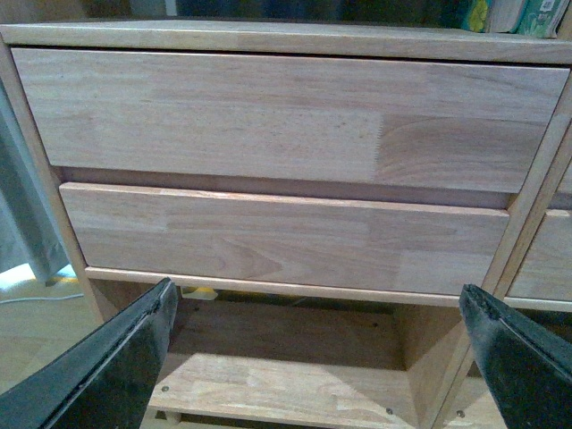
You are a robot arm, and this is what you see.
If the gripper moves 100 millimetres in the direction it points, is it still short of the teal book @ (542, 15), or not? True or false?
True.
What's the lateral misalignment of the teal book @ (542, 15) relative to the jaws (millimetres)?
right: 254
